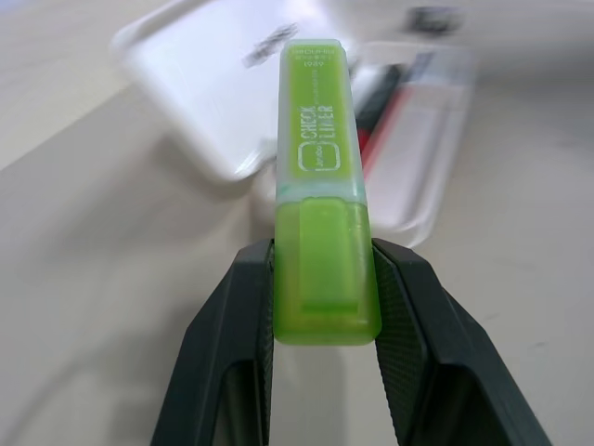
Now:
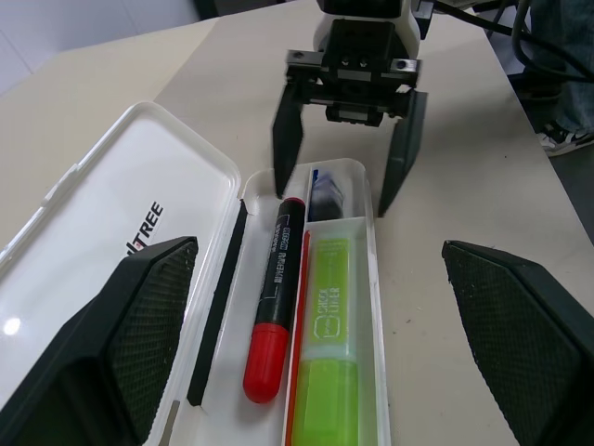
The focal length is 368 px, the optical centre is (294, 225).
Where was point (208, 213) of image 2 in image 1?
hidden
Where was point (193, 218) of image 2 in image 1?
hidden
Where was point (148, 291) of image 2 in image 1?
on the gripper
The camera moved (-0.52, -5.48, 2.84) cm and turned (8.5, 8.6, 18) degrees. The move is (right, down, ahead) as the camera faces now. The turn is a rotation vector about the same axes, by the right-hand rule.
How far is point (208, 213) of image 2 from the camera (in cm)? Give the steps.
Same point in image 1: hidden, so can't triangulate
Depth ≈ 22.3 cm
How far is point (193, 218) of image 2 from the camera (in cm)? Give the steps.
Same point in image 1: hidden, so can't triangulate
Depth ≈ 21.3 cm
